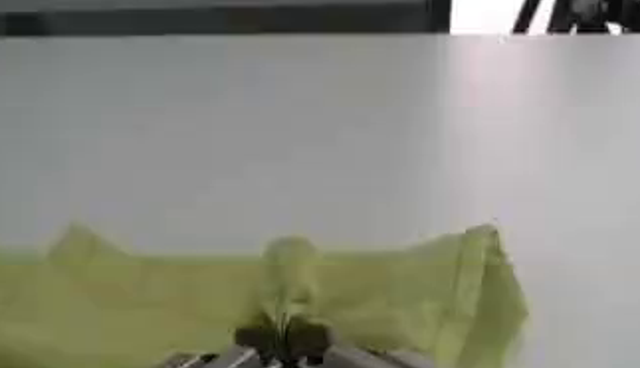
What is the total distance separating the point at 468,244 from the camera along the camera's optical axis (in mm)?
277

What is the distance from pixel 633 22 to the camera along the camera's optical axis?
41.25 inches

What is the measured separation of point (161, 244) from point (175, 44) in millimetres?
306

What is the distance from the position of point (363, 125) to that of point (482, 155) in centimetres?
7.5

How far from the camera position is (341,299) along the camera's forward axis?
0.837ft

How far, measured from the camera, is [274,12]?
1.360 metres

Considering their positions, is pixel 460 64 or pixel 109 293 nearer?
pixel 109 293

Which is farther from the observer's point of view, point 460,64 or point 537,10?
point 537,10

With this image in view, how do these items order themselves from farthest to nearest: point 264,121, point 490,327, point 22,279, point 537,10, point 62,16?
1. point 62,16
2. point 537,10
3. point 264,121
4. point 22,279
5. point 490,327

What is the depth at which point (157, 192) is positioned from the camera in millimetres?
337

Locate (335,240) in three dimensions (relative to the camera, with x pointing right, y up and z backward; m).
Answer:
(0.006, -0.025, -0.294)

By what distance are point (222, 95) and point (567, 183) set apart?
0.231 metres

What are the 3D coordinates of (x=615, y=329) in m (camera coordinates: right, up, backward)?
(0.104, -0.052, -0.240)

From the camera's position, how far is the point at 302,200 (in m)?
0.325

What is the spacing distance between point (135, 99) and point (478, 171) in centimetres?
24.1

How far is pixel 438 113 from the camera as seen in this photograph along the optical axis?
1.337ft

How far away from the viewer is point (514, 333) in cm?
23.9

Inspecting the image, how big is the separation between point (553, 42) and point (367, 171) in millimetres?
245

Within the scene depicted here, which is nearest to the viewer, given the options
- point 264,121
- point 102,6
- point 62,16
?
point 264,121

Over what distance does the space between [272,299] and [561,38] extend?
371 millimetres

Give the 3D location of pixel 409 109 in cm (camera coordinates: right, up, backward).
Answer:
(5.4, 4.6, -41.6)

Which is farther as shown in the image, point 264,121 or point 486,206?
point 264,121

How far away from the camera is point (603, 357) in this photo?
0.750ft
